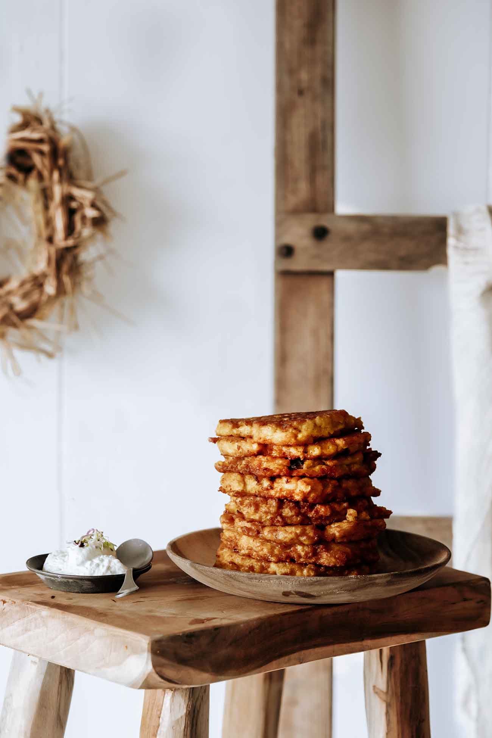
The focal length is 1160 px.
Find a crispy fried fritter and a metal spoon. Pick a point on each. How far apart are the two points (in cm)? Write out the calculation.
Crispy fried fritter: at (304, 511), depth ≈ 101.2 cm
Metal spoon: at (133, 561), depth ≈ 111.3 cm
Difference across the image ≈ 17.1 cm
Depth difference = 111.3 - 101.2 = 10.1 cm
Straight-line distance = √(difference across the image² + depth difference²) = √(17.1² + 10.1²) = 19.9 cm
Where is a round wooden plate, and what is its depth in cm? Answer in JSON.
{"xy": [316, 590], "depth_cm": 94.7}
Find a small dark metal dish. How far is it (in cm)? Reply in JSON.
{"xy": [77, 578], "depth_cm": 101.9}
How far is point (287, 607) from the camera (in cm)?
97.5
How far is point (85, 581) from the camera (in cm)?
102.2
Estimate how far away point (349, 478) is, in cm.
104.8
